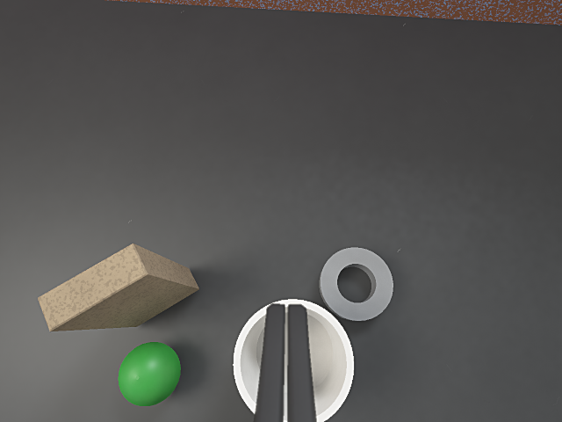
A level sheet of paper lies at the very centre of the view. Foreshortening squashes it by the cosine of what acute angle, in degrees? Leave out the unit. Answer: 17
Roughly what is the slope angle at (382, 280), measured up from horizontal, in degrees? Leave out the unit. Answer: 0
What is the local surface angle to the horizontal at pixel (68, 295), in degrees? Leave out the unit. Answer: 0
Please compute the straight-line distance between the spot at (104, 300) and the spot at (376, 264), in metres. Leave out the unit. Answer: 0.204
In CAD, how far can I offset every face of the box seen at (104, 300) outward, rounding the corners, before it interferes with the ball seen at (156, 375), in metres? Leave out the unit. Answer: 0.019
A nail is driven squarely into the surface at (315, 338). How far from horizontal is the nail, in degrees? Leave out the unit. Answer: 90
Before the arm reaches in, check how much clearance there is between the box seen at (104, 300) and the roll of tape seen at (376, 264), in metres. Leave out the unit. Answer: 0.106
